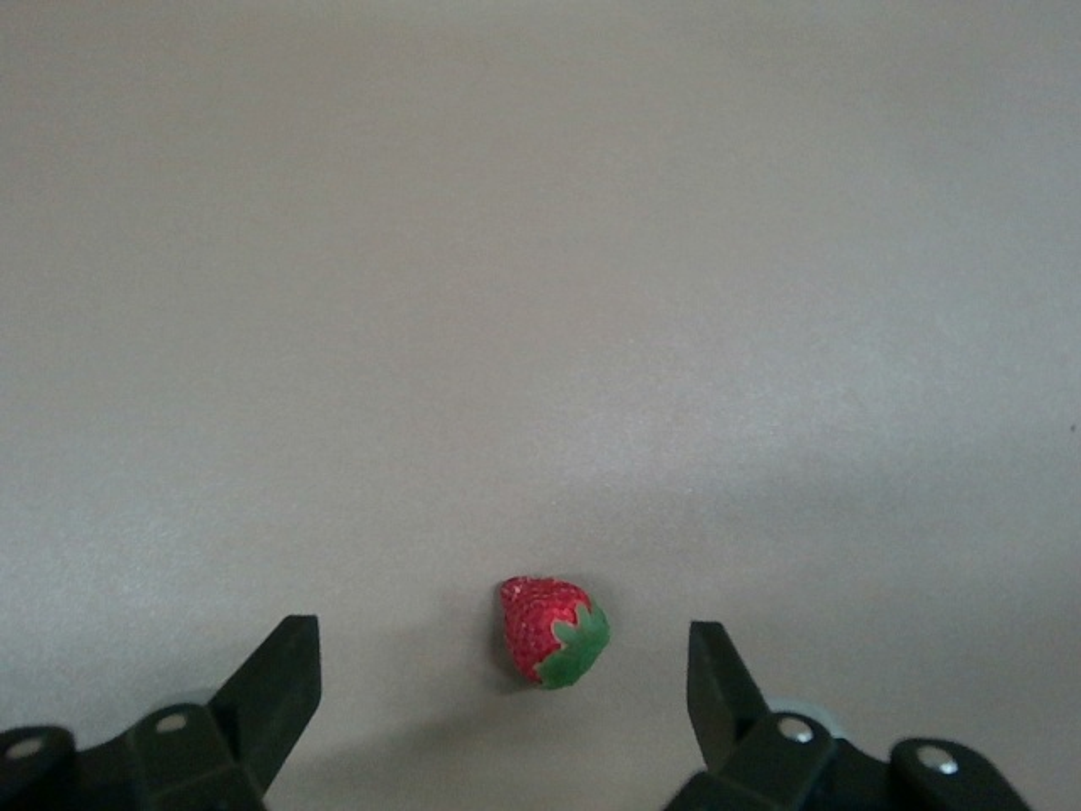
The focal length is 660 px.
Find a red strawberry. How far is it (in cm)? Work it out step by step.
Pixel: (558, 632)
Edge pixels: (550, 577), (564, 685)
Span in the image = √((564 - 550)² + (685 - 577)²) = 109 px
Actual span ≈ 3.1 cm
Distance = focal length · actual span / span in the image = 660 · 3.1 / 109 = 18.8 cm
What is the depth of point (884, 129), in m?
0.28
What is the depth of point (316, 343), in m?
0.23
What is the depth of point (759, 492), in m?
0.24
